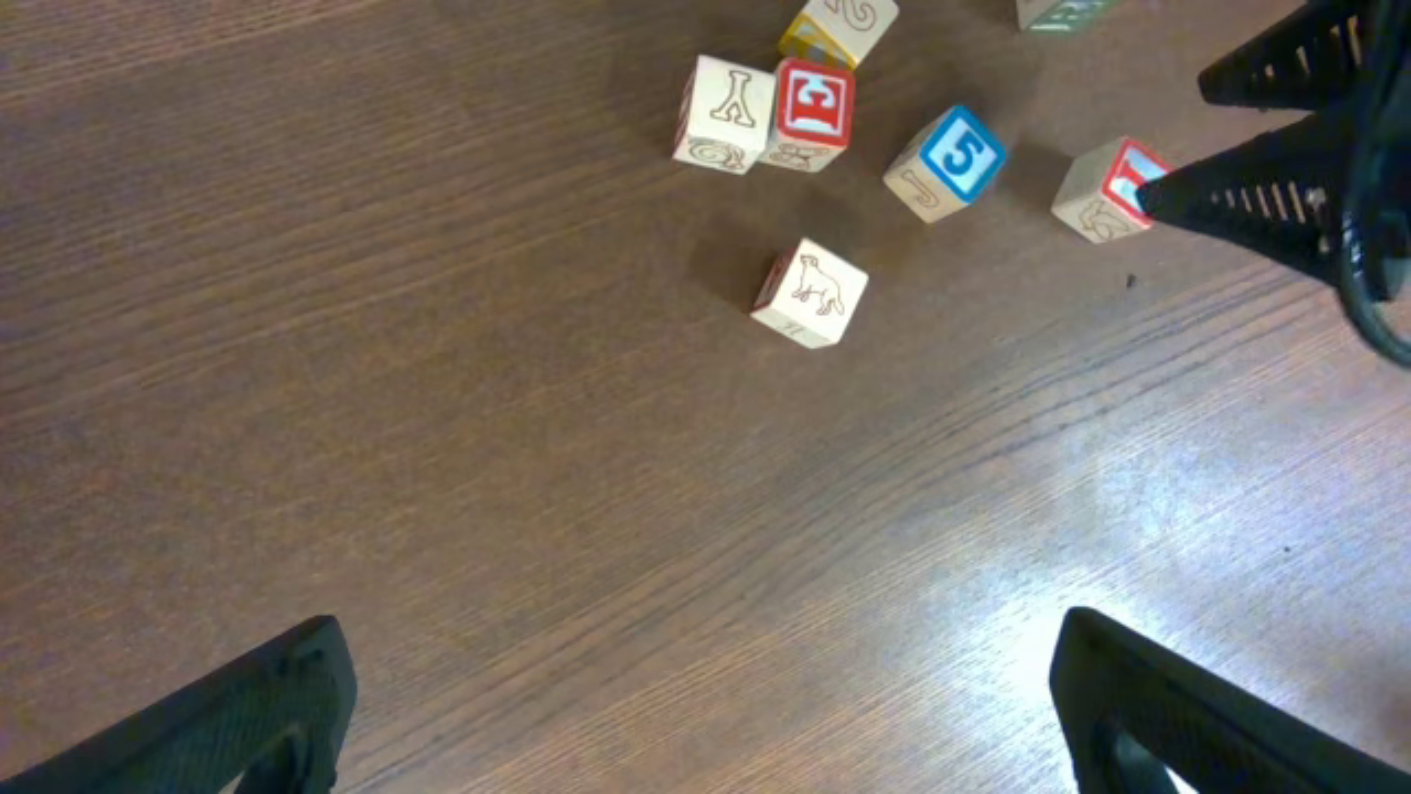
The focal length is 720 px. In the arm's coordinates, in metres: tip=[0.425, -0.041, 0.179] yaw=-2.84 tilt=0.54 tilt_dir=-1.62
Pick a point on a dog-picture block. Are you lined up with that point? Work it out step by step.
Dog-picture block: at (814, 292)
Where the gripper would land: (607, 507)
Error right in the picture ~ 0.075 m
Error up in the picture ~ 0.082 m
Picture right, in the arm's axes = (cos(yaw), sin(yaw)) = (cos(-2.84), sin(-2.84)) = (-0.955, -0.297)
Picture up, in the arm's axes = (-sin(yaw), cos(yaw)) = (0.297, -0.955)
Move = error right * picture right + error up * picture up = 0.075 * (-0.955, -0.297) + 0.082 * (0.297, -0.955) = (-0.047, -0.101) m
New position = tip + move = (0.425, -0.041) + (-0.047, -0.101) = (0.378, -0.142) m
Distance to move = sqrt((-0.047)**2 + (-0.101)**2) = 0.111 m
Lined up (within 0.02 m)? 0.111 >= 0.02, so no
